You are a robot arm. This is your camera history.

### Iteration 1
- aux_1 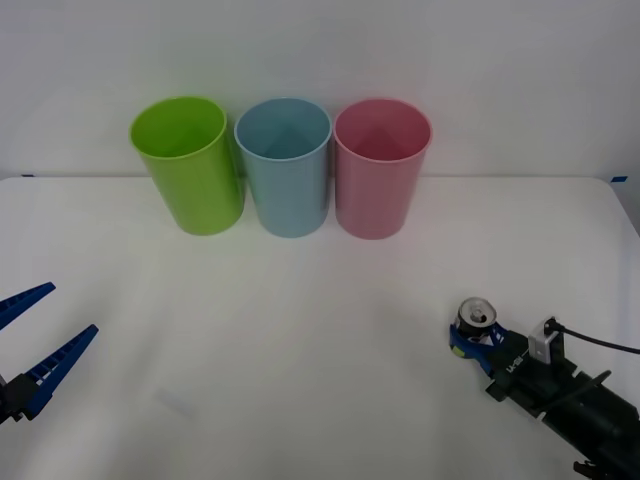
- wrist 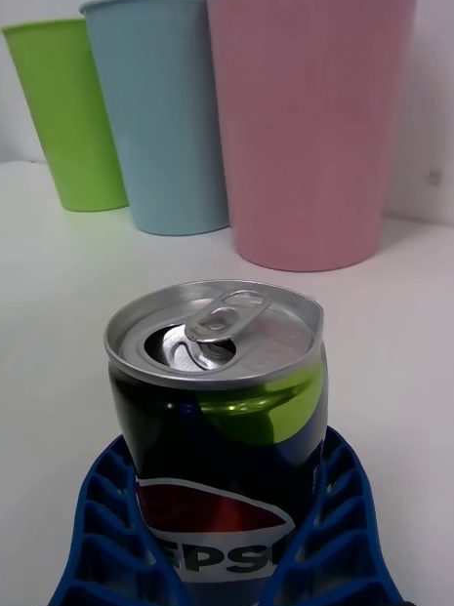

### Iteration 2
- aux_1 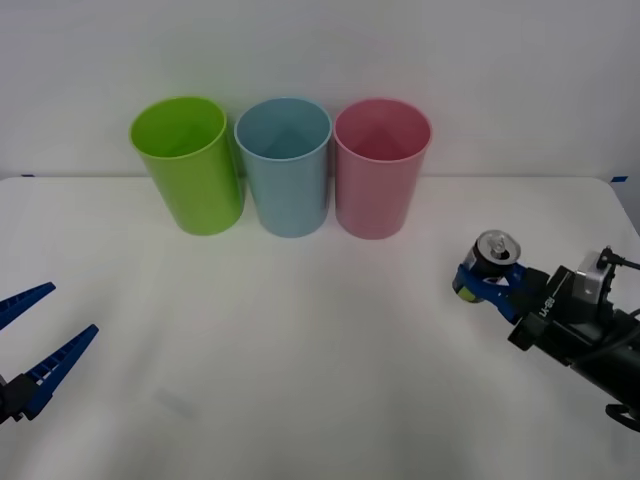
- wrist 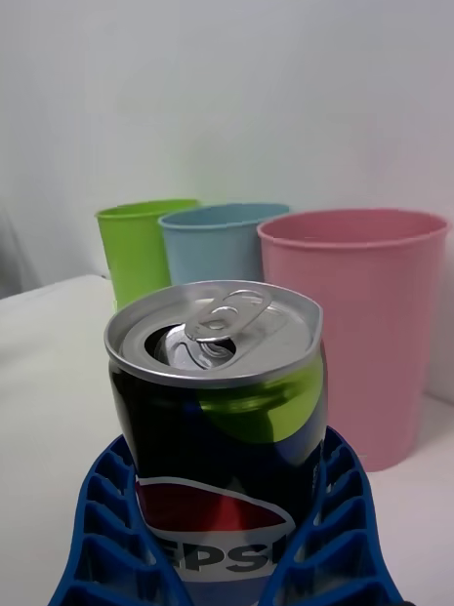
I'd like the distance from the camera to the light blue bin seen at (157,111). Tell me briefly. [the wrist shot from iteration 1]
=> I'd estimate 14.5 inches.
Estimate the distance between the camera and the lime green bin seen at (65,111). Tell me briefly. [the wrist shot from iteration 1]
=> Depth: 18.5 inches.
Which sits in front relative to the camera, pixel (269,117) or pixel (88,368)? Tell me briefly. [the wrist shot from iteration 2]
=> That's pixel (269,117).
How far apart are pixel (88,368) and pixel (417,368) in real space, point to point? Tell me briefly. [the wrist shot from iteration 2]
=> approx 18.0 inches
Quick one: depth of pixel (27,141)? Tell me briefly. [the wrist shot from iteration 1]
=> Its depth is about 34.9 inches.
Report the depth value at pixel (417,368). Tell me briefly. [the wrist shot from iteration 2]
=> Maybe 13.2 inches.
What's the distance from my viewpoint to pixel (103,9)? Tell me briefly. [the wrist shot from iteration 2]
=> It's about 26.4 inches away.
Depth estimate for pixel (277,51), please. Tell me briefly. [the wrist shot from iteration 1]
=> Close to 10.2 inches.
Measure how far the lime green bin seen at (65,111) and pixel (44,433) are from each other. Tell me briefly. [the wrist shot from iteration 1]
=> roughly 16.4 inches
